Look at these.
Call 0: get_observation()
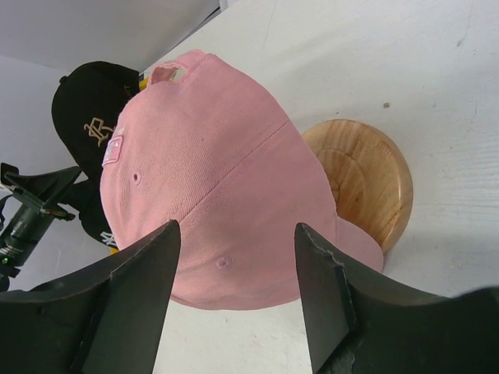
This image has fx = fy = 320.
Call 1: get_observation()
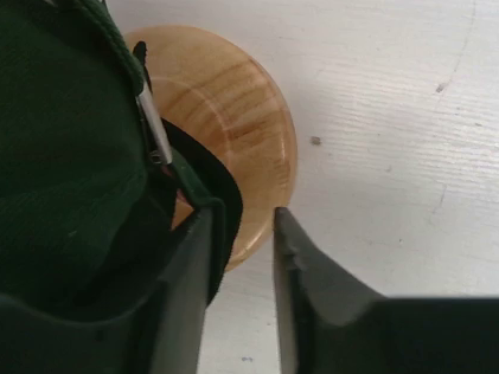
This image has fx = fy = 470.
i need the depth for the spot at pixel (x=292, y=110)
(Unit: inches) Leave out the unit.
10.6

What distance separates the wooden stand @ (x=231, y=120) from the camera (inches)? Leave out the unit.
10.2

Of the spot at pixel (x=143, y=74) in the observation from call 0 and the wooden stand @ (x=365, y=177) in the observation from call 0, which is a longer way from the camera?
spot at pixel (x=143, y=74) in the observation from call 0

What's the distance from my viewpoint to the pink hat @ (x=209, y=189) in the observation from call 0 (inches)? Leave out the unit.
6.6

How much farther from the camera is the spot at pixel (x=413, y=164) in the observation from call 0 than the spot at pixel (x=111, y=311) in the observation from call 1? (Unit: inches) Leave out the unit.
8.6

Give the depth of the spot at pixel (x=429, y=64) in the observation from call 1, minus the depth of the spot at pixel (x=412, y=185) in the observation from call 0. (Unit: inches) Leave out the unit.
-1.7

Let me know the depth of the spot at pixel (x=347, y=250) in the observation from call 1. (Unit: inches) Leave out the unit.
10.5

